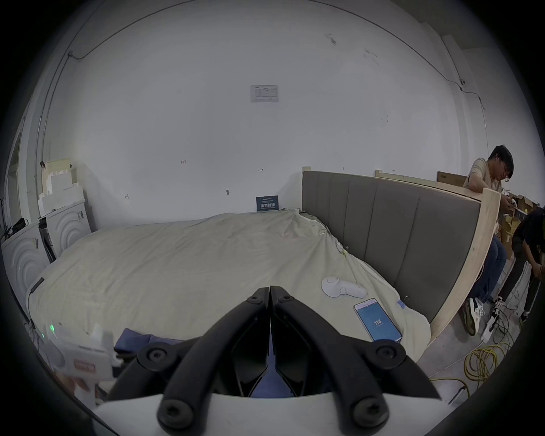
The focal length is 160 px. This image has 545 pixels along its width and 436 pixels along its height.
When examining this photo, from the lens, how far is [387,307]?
30.6cm

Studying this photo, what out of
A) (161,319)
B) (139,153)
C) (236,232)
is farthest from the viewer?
(139,153)

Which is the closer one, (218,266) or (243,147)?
(218,266)

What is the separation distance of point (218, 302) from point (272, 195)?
99.7 centimetres

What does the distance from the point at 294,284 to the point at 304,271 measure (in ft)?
0.229

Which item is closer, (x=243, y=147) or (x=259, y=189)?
(x=243, y=147)

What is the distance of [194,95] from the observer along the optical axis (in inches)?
36.77

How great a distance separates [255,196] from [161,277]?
92.7 cm

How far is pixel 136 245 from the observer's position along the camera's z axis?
2.313 ft

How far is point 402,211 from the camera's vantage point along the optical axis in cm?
32.9

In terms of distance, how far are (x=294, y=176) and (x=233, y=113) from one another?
0.702 meters

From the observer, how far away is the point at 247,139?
1.131m

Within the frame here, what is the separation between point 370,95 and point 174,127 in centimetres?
185.3

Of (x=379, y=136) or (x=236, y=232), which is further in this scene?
(x=379, y=136)

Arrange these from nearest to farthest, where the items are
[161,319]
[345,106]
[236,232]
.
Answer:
[161,319] < [236,232] < [345,106]

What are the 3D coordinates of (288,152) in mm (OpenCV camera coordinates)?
(127, -526, 1209)

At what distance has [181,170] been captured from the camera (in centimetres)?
110.7

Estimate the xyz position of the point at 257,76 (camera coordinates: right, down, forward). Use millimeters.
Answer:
(-122, -1141, 967)

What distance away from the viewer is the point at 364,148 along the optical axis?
129.4cm

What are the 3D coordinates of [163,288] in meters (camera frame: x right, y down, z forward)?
(-0.372, 0.238, 0.432)

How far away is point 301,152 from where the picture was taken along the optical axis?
122.5 centimetres

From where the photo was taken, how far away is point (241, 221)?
103.5 centimetres

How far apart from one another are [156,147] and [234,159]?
2.229ft
